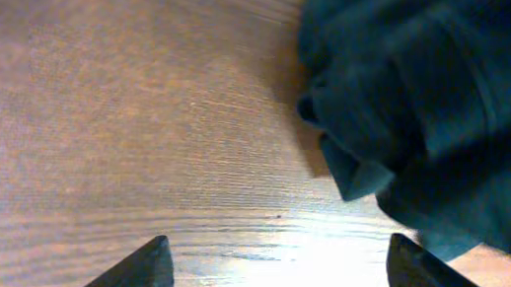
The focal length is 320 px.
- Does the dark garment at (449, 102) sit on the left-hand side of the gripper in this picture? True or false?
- false
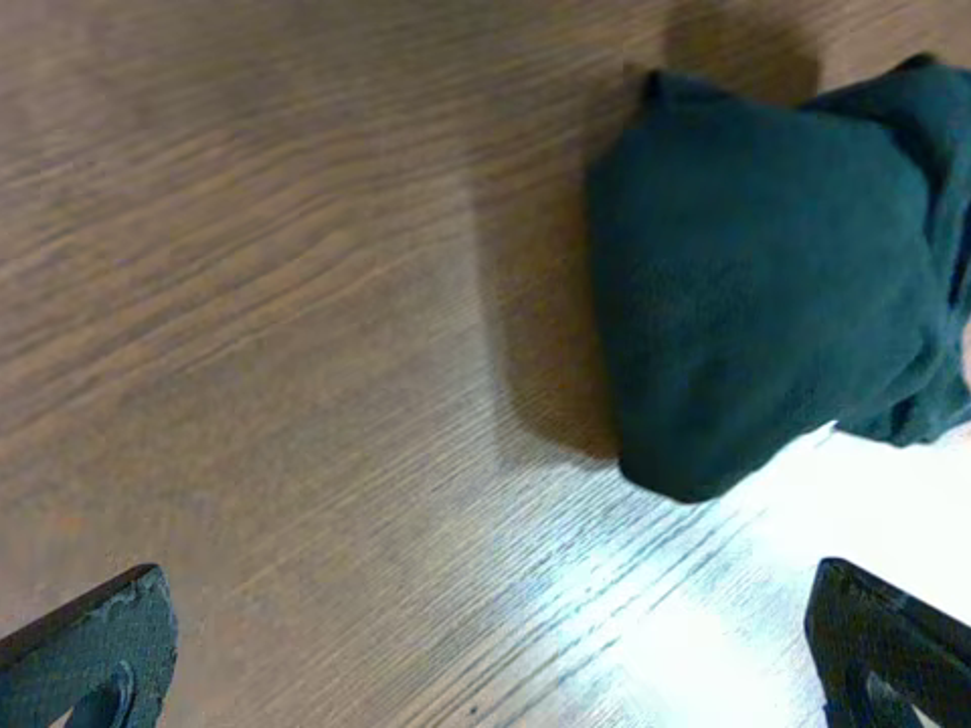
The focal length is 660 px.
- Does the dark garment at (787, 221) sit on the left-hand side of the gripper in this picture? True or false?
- false
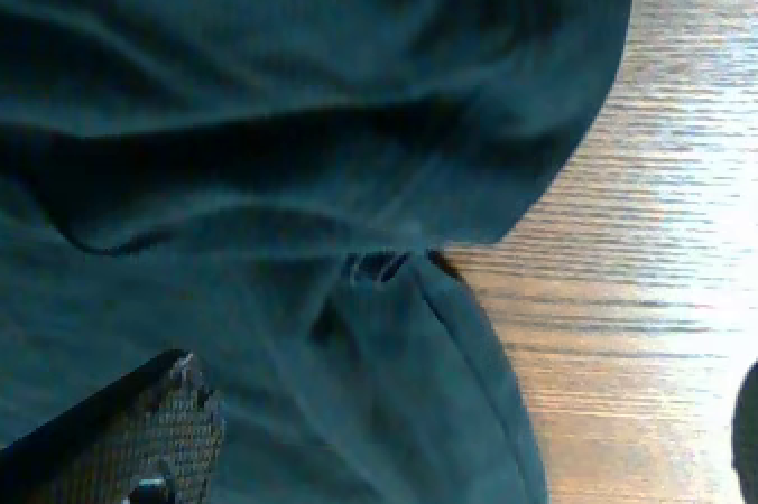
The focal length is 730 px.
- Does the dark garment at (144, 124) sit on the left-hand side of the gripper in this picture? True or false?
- true
